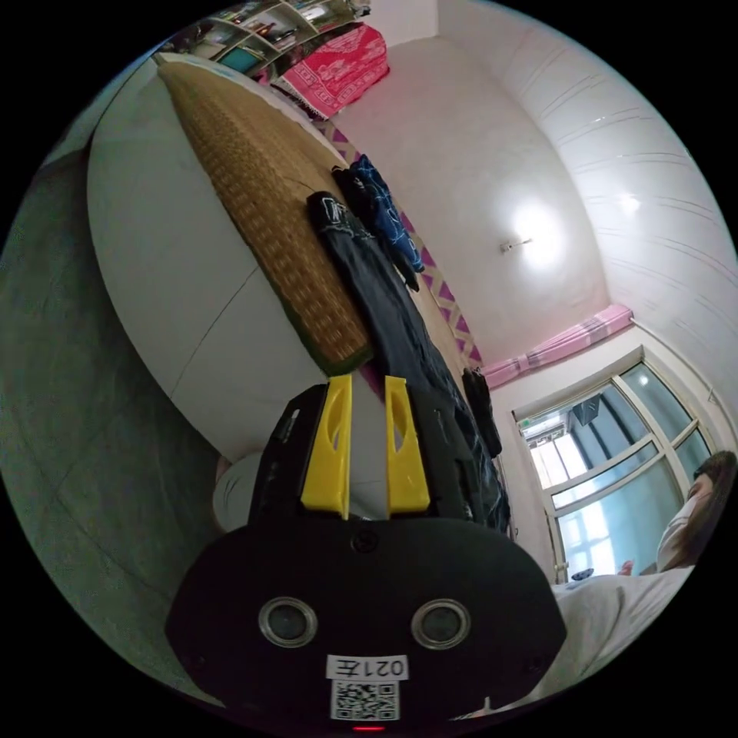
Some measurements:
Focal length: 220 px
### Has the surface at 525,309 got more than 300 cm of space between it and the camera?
No

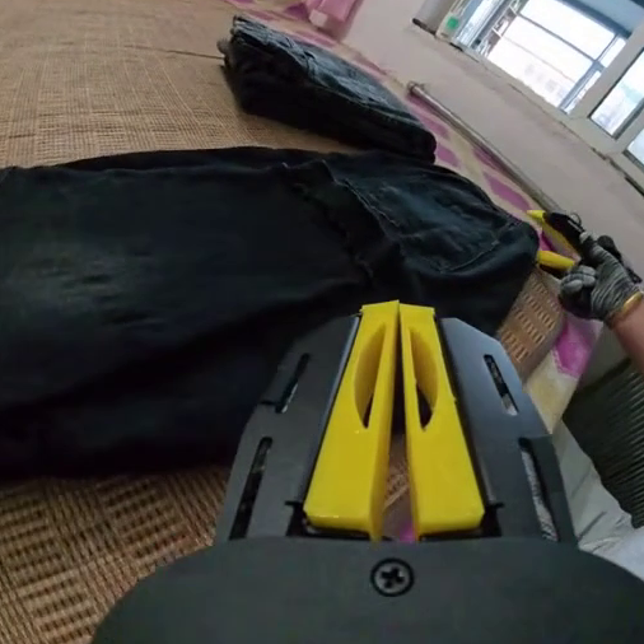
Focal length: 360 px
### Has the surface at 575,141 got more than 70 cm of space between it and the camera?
Yes

